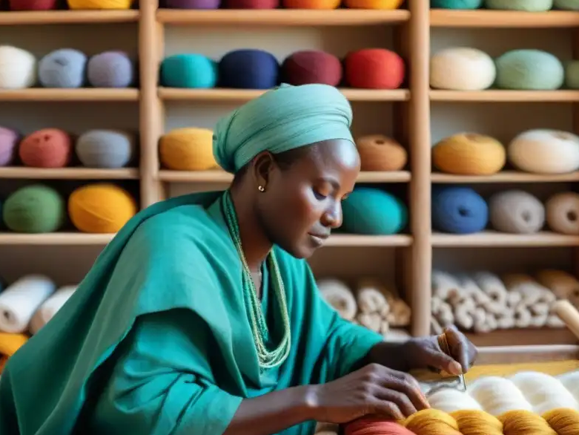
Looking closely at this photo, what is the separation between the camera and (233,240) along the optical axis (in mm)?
1731

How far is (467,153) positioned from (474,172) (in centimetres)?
8

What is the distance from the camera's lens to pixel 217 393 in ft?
4.88

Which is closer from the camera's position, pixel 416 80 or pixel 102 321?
pixel 102 321

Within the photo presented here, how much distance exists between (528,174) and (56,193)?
1786mm

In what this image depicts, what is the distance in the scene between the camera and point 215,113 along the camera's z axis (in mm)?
3676

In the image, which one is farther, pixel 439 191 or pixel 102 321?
pixel 439 191

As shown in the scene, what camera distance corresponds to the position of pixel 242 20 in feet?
10.9

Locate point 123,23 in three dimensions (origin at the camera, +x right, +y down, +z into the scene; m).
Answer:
(-0.67, -0.78, 3.65)

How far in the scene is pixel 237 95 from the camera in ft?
10.8

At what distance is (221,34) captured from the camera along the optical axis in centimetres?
365

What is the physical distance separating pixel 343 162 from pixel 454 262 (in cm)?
217

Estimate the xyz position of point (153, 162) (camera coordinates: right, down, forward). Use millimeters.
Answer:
(-506, -205, 3341)

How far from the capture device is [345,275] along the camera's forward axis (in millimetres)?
3711

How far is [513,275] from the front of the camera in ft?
11.5

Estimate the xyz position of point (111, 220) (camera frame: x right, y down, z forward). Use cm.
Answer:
(-66, 1, 332)

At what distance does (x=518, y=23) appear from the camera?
3.35m

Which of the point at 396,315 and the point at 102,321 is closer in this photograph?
the point at 102,321

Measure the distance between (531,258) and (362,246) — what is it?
72 centimetres

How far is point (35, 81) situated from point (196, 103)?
0.63m

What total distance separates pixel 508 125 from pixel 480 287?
0.73 meters
